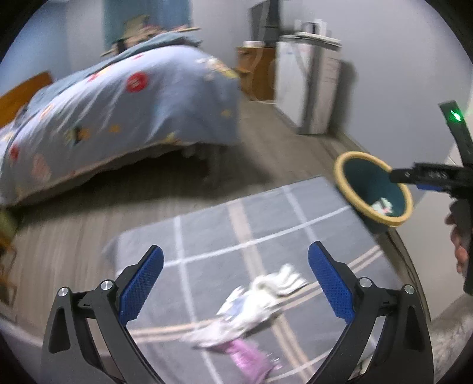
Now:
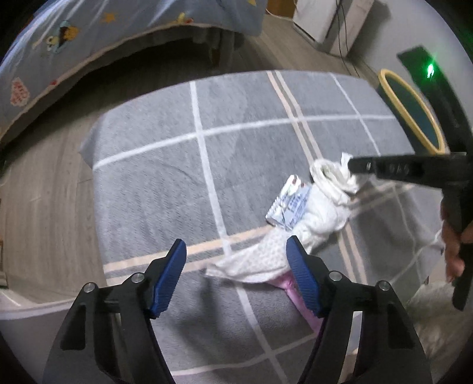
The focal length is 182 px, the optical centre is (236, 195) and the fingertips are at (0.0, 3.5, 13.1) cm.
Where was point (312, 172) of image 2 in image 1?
[252, 284]
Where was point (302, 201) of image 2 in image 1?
[241, 304]
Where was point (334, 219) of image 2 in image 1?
[259, 315]
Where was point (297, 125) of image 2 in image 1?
[246, 250]
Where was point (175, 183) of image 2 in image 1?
[167, 291]
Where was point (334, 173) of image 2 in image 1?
[268, 285]
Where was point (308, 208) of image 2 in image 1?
[242, 308]
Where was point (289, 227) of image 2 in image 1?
[231, 319]
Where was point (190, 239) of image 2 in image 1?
[175, 322]
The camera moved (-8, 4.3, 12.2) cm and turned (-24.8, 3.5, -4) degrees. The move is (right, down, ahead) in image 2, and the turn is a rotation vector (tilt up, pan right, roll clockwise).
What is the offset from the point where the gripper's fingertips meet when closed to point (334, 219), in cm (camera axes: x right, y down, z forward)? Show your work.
In image 1: (259, 315)
Lens distortion: too large to triangulate
Depth: about 14.2 cm
Right of the camera: about 8.6 cm
Down from the camera: about 2.2 cm
Offset = (right, down, depth) - fingertips = (8.6, 2.2, 14.2) - (0.0, 3.5, 13.1) = (8.6, -1.3, 1.1) cm
If I closed now, would that point be between the fingertips? no
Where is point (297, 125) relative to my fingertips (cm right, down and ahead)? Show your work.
In image 1: (246, 250)
Lens distortion: too large to triangulate
Depth: about 20.7 cm
Right of the camera: about 7.6 cm
Down from the camera: about -8.6 cm
Offset = (right, down, depth) - fingertips = (7.6, -8.6, 20.7) - (0.0, 3.5, 13.1) = (7.6, -12.1, 7.6) cm
If I closed now, would that point be between the fingertips? no
